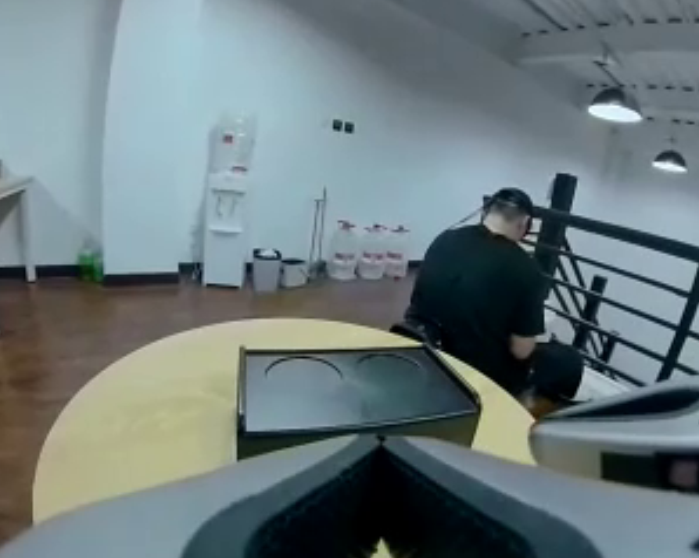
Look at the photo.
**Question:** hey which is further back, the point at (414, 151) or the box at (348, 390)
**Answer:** The point at (414, 151).

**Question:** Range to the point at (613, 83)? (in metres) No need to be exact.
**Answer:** 3.55 metres.

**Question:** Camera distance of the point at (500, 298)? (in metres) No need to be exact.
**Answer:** 1.10 metres.

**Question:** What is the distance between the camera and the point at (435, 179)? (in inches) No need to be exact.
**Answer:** 135 inches.

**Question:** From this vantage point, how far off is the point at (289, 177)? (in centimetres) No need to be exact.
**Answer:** 278 centimetres.

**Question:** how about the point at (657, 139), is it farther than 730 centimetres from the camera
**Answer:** No.

